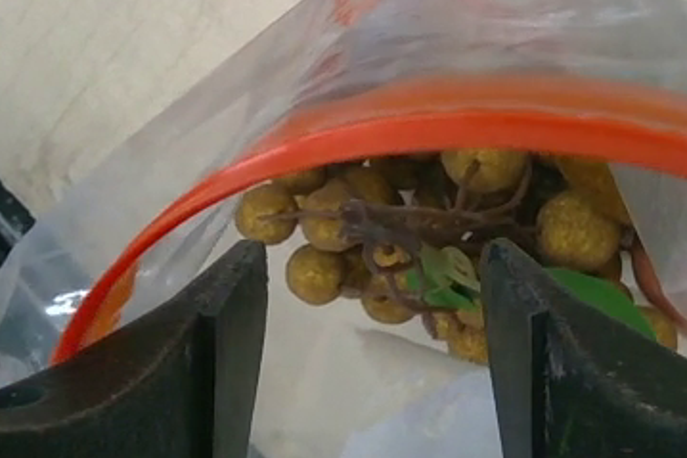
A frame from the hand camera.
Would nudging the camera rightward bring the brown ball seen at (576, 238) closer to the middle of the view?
Yes
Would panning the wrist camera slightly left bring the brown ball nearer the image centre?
No
